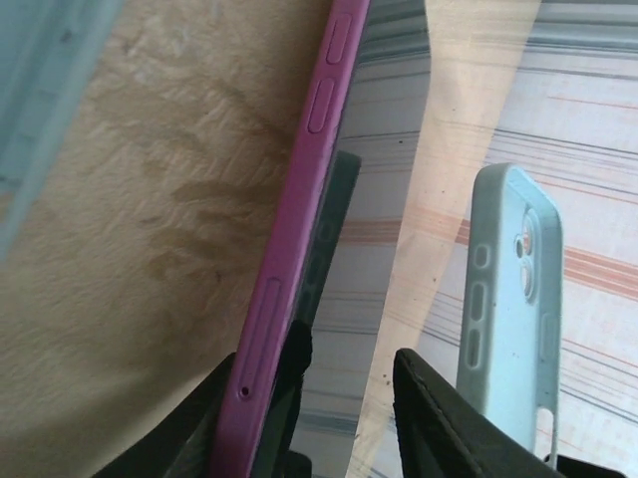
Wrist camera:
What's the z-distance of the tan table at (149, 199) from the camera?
69 mm.
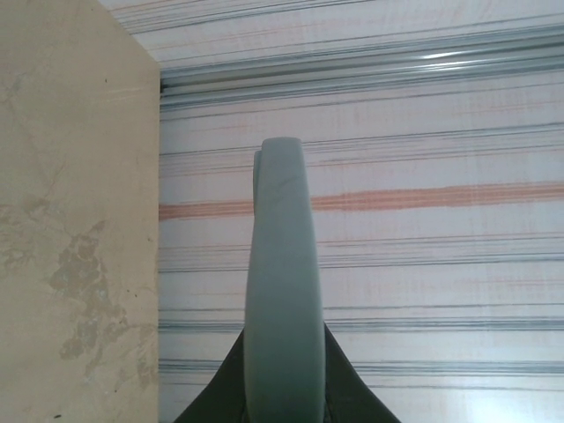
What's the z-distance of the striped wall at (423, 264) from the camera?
613 mm.
